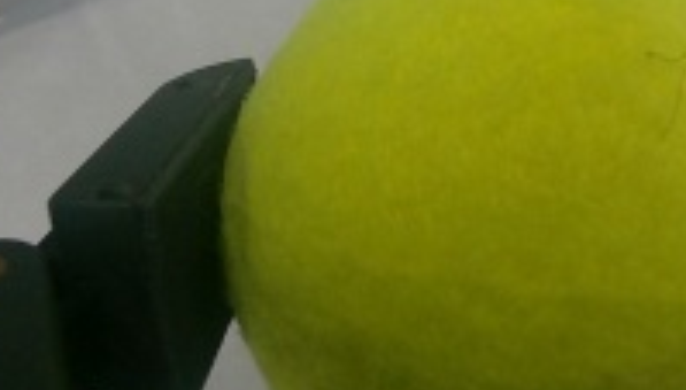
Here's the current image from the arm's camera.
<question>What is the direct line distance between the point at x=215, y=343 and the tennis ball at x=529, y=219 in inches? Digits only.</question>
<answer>1.6</answer>
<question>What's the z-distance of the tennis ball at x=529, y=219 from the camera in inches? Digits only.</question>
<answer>2.5</answer>
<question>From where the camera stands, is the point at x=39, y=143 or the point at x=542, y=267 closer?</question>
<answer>point at x=542, y=267</answer>
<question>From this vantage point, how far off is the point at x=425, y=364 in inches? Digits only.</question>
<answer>2.7</answer>
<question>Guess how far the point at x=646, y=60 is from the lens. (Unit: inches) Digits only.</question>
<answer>2.6</answer>
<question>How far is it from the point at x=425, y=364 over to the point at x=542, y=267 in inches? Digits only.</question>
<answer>0.5</answer>
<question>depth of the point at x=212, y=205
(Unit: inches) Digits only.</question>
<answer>3.4</answer>
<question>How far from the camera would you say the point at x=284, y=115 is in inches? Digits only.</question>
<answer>3.1</answer>
